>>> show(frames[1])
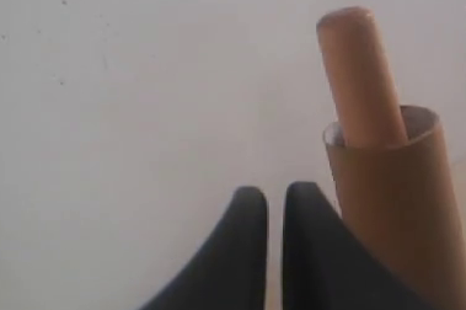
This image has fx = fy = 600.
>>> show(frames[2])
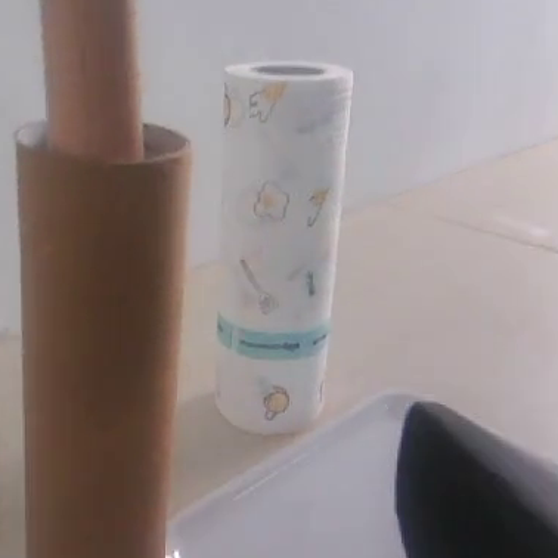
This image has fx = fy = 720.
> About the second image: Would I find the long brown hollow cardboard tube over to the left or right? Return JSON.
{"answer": "left"}
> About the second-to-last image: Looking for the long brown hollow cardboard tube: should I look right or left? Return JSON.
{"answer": "right"}
